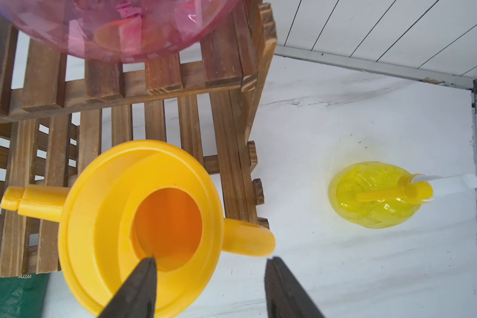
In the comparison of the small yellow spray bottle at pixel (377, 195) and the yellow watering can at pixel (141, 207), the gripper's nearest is the yellow watering can.
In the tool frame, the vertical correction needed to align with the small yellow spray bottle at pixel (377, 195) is 76 mm down.
